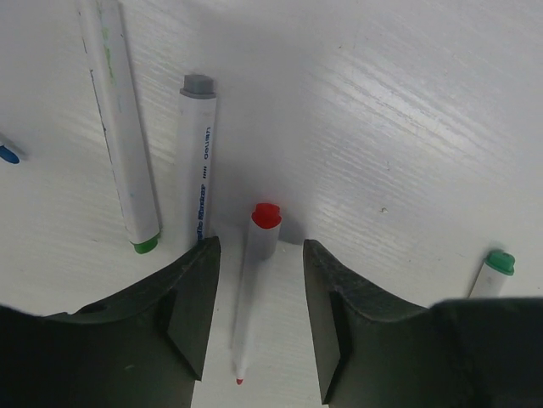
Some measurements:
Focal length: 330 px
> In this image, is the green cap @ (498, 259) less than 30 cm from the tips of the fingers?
Yes.
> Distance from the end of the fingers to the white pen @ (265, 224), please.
The fingertips are 15 mm from the white pen @ (265, 224).
